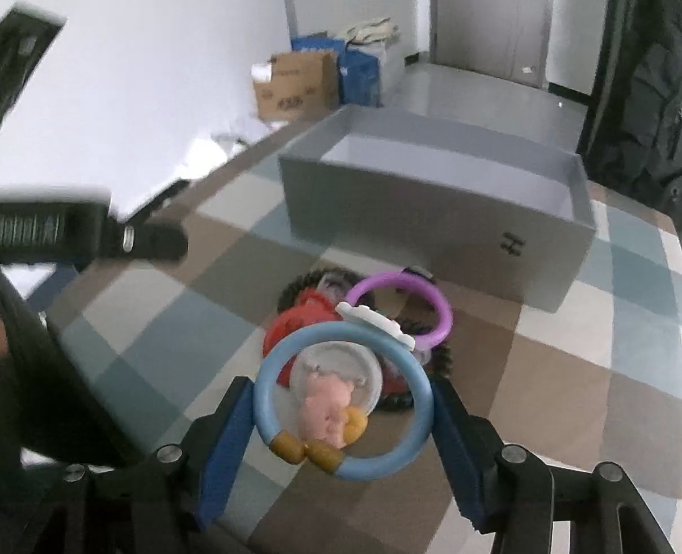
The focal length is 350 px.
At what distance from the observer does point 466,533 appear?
105 millimetres

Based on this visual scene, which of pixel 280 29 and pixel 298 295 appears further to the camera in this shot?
pixel 280 29

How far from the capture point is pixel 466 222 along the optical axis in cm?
16.9

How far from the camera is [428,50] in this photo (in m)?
2.119

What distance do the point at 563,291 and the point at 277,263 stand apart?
0.173m

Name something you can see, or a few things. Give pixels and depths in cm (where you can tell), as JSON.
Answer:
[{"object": "purple ring", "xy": [403, 305]}, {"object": "grey box", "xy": [440, 217], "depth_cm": 17.4}, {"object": "checked tablecloth", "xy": [550, 398], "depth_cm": 14.2}, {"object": "pink charm", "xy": [343, 404], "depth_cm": 13.7}]

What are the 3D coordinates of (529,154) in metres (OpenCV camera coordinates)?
(0.132, -0.088, 0.211)

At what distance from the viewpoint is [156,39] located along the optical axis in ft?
2.461

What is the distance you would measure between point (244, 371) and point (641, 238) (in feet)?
1.065

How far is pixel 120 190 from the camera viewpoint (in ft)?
2.894

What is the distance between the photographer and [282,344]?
11.6cm

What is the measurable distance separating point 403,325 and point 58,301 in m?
0.257

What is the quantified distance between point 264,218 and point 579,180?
22.2cm

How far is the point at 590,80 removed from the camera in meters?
1.573

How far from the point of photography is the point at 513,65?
6.068 feet

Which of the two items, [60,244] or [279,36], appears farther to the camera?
[279,36]

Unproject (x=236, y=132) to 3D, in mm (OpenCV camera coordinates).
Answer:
(-370, -519, 1138)
